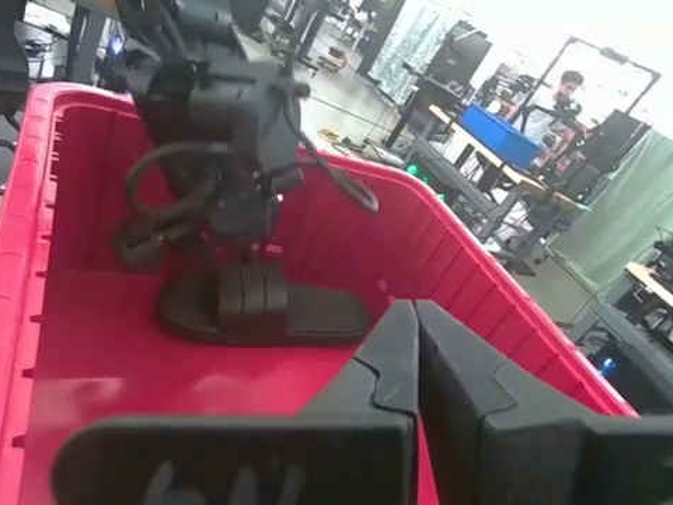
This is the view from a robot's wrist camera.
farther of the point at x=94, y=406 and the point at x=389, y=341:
The point at x=94, y=406
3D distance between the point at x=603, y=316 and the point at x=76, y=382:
3142mm
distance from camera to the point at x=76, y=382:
408mm
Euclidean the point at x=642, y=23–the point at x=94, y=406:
4285mm
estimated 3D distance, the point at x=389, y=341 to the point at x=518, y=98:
4169mm
